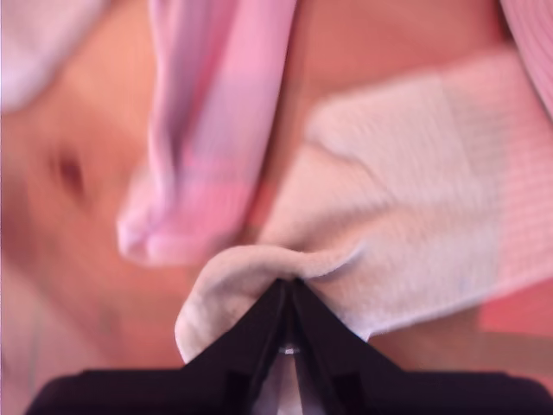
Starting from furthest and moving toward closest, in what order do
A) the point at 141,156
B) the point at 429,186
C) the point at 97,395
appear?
the point at 141,156
the point at 429,186
the point at 97,395

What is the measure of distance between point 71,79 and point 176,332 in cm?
11.6

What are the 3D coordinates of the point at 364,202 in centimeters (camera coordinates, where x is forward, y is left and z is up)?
(12.5, -2.6, 0.2)

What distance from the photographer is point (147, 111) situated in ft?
0.515

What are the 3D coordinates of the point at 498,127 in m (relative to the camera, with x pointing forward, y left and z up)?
(0.119, -0.066, 0.025)

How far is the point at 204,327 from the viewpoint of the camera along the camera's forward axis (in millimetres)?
128

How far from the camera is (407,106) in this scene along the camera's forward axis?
12.5cm

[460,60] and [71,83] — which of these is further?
[71,83]

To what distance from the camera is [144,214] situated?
14.1cm

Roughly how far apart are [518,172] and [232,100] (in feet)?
0.311

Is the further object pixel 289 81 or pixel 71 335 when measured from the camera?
pixel 71 335

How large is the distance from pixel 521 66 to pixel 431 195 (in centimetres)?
4.7

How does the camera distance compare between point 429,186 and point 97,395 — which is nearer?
point 97,395

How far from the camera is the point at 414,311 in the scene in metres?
0.123

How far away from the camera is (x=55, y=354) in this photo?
16.9cm

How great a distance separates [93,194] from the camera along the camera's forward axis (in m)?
0.163

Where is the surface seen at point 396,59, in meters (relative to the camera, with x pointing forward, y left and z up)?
(0.131, -0.038, 0.050)

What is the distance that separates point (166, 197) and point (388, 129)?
3.13 inches

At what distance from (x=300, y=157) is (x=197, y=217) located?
4.3 cm

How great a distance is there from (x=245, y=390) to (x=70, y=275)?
129mm

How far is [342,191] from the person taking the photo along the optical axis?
0.416 ft

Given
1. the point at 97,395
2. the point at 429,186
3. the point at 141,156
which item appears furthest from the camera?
the point at 141,156

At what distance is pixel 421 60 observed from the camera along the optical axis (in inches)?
5.09
